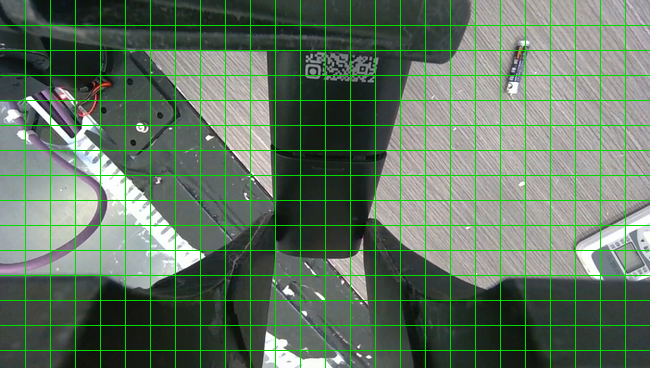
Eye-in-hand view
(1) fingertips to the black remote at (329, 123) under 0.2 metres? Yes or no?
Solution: Yes.
